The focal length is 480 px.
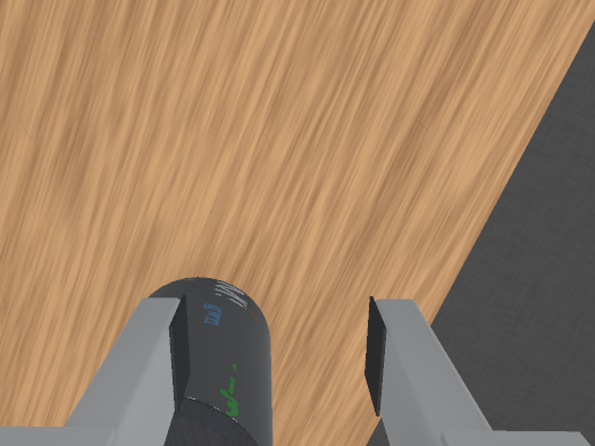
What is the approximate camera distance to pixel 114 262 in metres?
0.241

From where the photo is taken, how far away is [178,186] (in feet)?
0.767

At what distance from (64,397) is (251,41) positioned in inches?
8.40

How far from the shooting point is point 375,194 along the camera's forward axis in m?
0.241

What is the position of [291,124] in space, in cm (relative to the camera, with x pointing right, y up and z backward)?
(-0.3, 4.8, -23.0)

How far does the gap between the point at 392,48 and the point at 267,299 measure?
0.452 feet

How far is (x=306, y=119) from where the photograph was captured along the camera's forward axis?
230mm

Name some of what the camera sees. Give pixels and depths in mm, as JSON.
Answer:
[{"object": "can", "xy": [220, 397], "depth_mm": 152}]

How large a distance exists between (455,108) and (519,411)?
175 millimetres

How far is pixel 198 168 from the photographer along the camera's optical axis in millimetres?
232

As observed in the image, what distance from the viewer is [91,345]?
0.251 metres

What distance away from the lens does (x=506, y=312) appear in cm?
26.2

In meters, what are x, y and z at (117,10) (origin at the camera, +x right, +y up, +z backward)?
(-0.082, 0.096, -0.213)

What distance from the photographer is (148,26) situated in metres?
0.215
